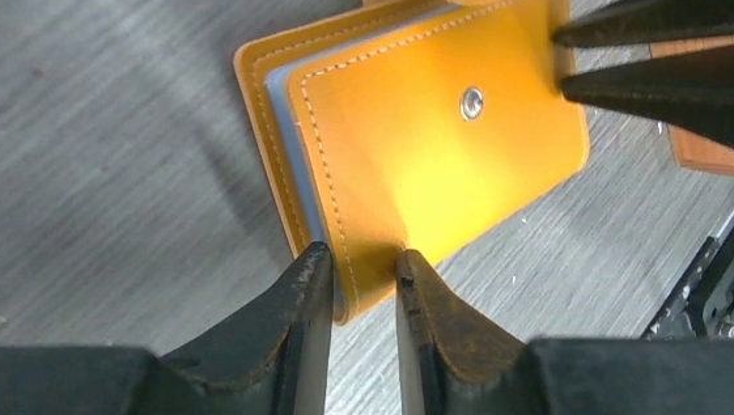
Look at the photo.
Of point [512, 162] and point [284, 371], the one with the larger depth is point [512, 162].
distance from point [401, 64] to point [149, 177] is roughly 6.5 cm
The camera sees point [462, 9] at a depth of 14.1 cm.
Point [401, 64] has a depth from the camera of 13.5 cm.
In camera coordinates, point [149, 177] has a depth of 13.1 cm.
Measured from the camera, point [367, 20] is 14.4 cm away.
The picture puts point [681, 36] at a depth of 12.6 cm.
Going straight from point [284, 371] to point [512, 162] covers 11.0 cm.
